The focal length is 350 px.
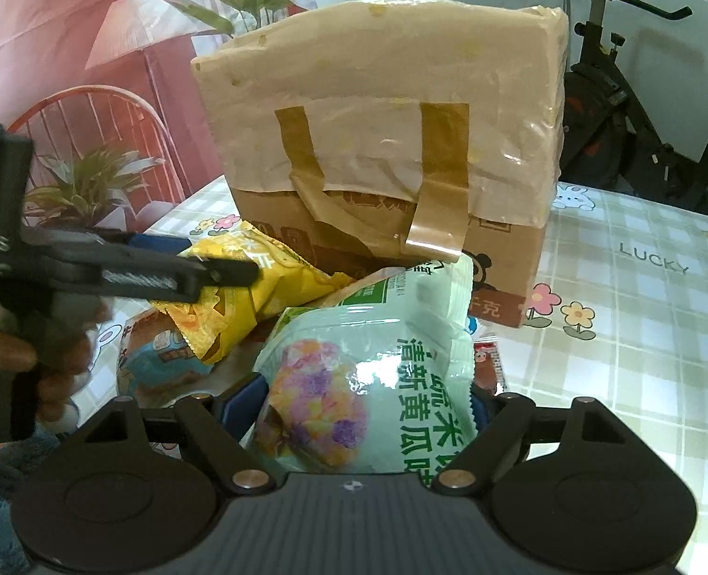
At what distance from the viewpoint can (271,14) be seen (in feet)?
2.00

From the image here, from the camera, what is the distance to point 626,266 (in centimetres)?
27.1

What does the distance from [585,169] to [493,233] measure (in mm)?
1284

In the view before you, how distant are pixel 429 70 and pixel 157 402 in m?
0.31

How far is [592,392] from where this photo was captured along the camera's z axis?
7.57 inches

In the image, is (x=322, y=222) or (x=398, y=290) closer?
(x=398, y=290)

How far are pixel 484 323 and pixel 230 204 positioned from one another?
42.3 cm

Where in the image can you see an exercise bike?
[638, 123]

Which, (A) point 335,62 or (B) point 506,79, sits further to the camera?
(A) point 335,62

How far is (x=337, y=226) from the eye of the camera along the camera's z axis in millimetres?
276

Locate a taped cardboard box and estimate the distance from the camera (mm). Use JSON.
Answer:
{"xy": [380, 123], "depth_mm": 195}

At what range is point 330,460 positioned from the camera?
0.321ft

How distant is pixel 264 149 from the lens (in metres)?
0.26

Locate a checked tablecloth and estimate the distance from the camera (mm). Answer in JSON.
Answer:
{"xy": [638, 310], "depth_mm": 230}

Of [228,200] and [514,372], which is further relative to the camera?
[228,200]

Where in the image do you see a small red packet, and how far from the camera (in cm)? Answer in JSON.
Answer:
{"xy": [488, 362], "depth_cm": 23.1}

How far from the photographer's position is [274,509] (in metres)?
0.05

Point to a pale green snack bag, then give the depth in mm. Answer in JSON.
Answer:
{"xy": [356, 348], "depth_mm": 116}

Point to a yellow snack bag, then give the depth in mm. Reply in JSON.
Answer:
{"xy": [281, 282], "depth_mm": 249}

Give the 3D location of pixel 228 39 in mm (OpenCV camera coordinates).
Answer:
(-260, -519, 563)

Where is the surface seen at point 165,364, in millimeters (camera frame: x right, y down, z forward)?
(-147, 59, 240)

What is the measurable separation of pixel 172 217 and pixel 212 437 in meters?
0.57

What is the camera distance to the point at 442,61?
15.0cm
